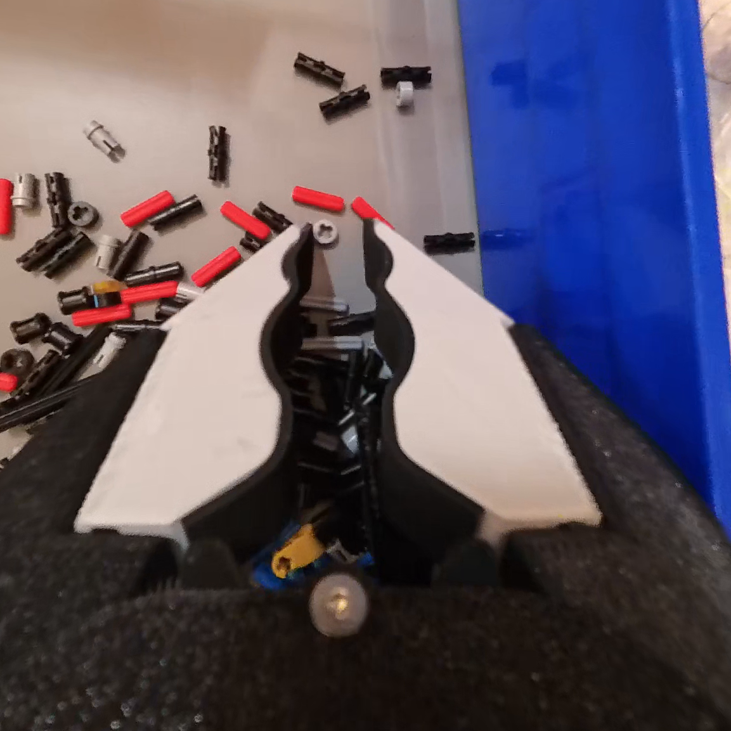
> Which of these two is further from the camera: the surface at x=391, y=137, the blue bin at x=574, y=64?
The surface at x=391, y=137, I'd say.
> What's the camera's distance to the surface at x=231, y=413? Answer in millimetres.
I'd say 79 millimetres.
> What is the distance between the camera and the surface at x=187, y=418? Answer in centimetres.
About 7.8 centimetres.
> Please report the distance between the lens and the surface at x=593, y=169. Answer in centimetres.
It's about 8.5 centimetres away.
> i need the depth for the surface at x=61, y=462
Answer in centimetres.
Estimated at 7.2 centimetres.
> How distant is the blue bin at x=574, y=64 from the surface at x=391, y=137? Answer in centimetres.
Around 7.9 centimetres.
